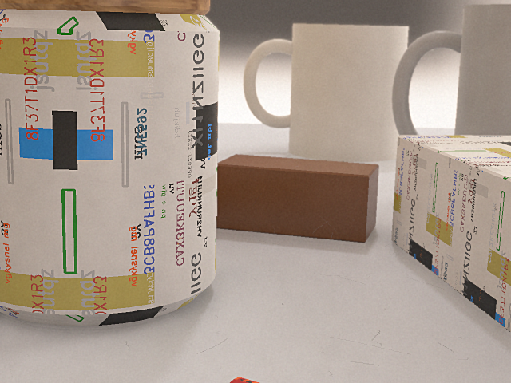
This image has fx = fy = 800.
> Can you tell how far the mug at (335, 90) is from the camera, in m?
0.576
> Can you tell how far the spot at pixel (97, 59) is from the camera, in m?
0.236
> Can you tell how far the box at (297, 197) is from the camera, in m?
0.371
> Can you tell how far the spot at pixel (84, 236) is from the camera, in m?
0.247
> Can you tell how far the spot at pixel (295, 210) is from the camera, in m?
0.372
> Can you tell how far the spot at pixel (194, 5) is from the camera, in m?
0.258
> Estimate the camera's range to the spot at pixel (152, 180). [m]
0.251
